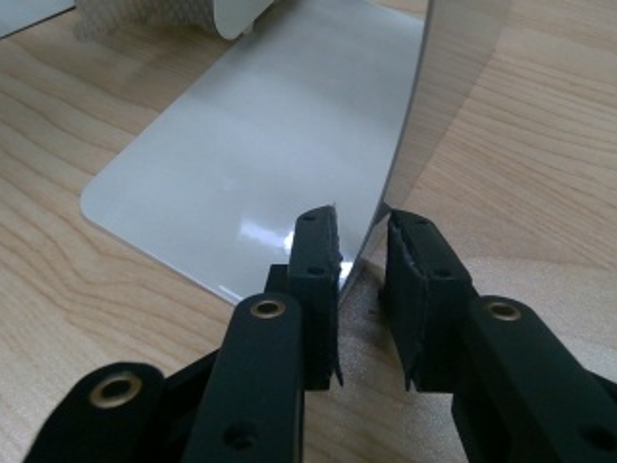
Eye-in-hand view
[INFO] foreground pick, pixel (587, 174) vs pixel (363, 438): pixel (363, 438)
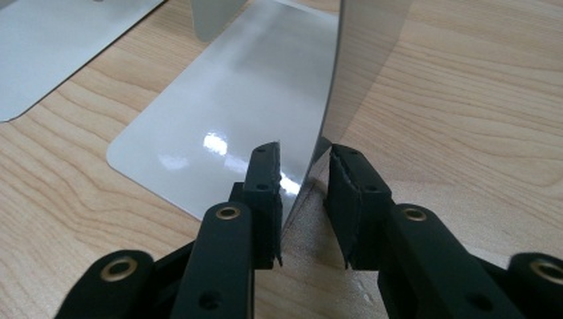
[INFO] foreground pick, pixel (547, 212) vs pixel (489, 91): pixel (547, 212)
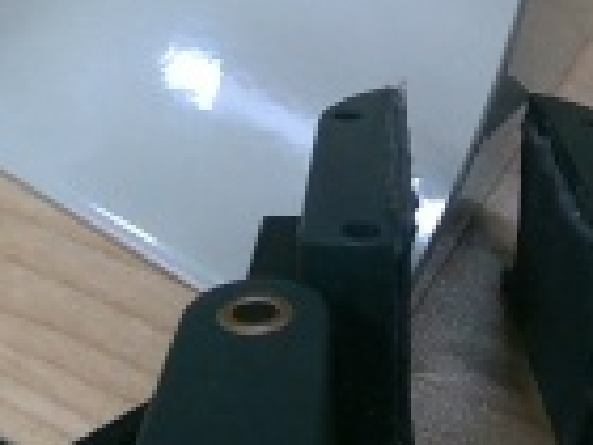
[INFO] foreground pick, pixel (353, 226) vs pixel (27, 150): pixel (353, 226)
